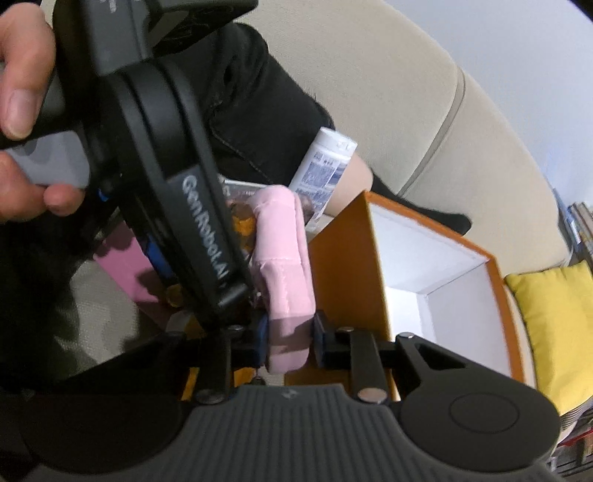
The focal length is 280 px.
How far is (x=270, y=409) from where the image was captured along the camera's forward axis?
5.2 centimetres

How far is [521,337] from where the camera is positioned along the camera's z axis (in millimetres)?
465

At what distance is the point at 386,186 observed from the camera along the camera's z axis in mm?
374

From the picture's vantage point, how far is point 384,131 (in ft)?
1.139

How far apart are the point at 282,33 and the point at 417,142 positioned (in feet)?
0.811

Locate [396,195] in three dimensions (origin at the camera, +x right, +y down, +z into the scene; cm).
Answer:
(15.8, -8.4, 39.1)

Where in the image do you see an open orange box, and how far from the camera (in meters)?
[497,282], 0.239 meters

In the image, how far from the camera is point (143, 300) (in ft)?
0.624

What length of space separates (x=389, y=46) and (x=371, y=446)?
1.328 ft

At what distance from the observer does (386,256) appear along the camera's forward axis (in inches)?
9.94

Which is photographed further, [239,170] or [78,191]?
[239,170]

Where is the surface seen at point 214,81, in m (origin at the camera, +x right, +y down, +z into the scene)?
(-0.062, -0.137, 0.186)

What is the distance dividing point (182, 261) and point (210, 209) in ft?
0.062

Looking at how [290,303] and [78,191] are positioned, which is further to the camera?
[290,303]

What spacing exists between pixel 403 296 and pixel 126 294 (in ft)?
0.969

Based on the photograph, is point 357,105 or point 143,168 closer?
point 143,168

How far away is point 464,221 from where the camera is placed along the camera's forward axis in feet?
1.427

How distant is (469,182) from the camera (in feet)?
1.337
